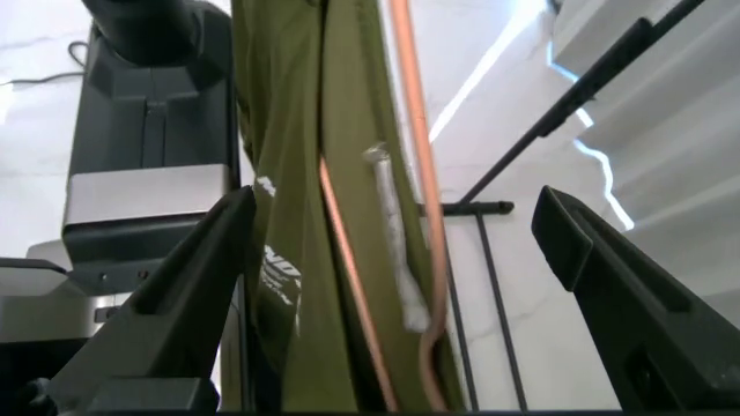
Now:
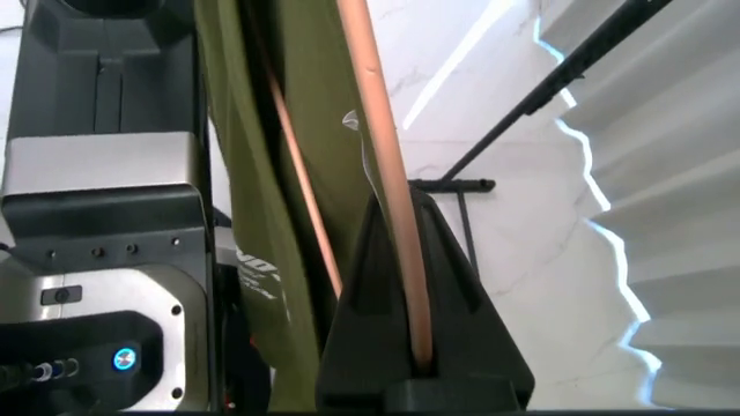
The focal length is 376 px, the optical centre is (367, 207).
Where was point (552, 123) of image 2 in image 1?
[568, 143]
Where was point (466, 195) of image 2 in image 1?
[485, 218]
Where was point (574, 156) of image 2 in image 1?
[593, 175]
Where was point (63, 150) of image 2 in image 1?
[115, 184]
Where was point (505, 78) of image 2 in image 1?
[520, 101]
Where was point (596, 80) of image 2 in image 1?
[609, 101]
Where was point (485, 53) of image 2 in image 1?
[498, 79]
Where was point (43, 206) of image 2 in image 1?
[98, 233]
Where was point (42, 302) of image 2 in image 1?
[95, 319]
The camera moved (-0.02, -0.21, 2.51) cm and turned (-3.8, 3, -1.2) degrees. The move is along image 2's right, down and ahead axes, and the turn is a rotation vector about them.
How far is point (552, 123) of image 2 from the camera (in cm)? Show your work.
In image 1: (568, 143)
Lens distortion: small
Without the rotation = (568, 143) rotated by (3.8, -3, 1.2) degrees = (547, 123)
Shift in x = 547 - 552 = -5 px, too small to triangulate
Estimated depth ≈ 143.1 cm
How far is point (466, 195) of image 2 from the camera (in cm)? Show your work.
In image 1: (485, 218)
Lens distortion: small
Without the rotation = (485, 218) rotated by (3.8, -3, 1.2) degrees = (464, 195)
Shift in x = 464 - 466 = -2 px, too small to triangulate
Estimated depth ≈ 122.9 cm
